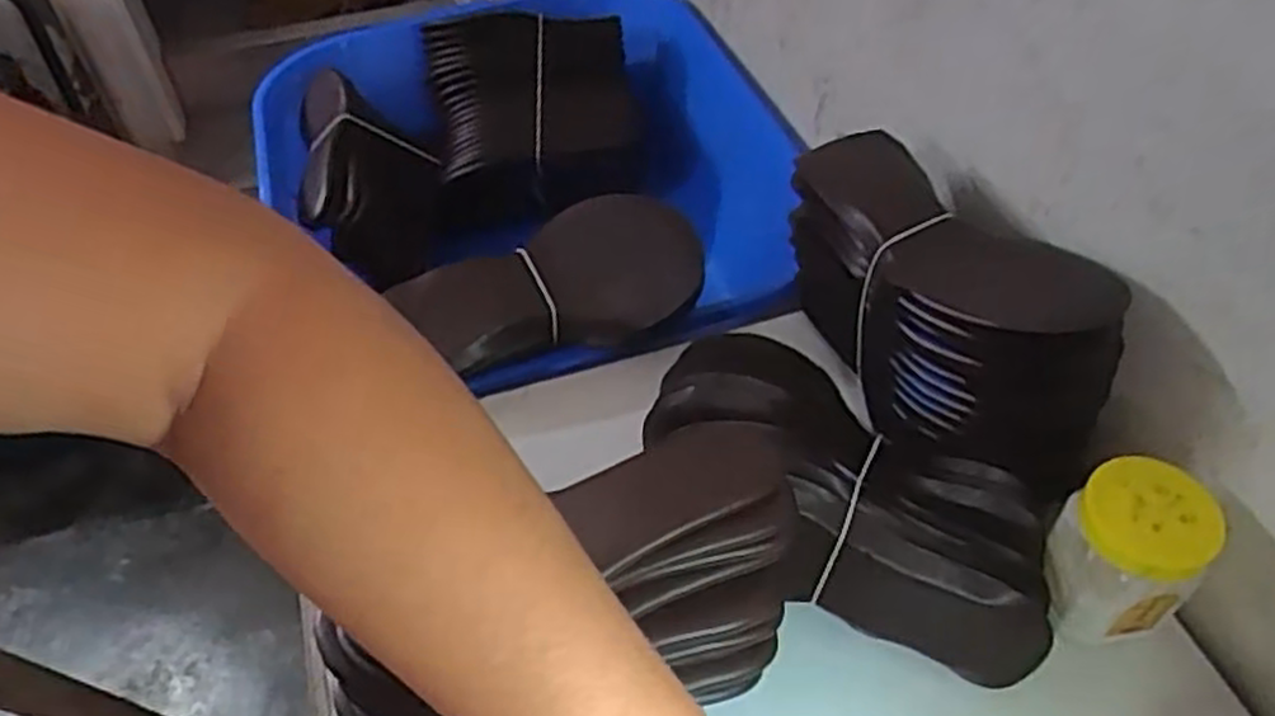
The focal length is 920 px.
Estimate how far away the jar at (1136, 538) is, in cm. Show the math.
Opposite edges: (1125, 455), (1125, 638)
True span ≈ 10.7 cm
Span in pixels = 638 - 455 = 183 px
Depth = focal length × true span / span in pixels = 920 × 10.7 / 183 = 53.8 cm
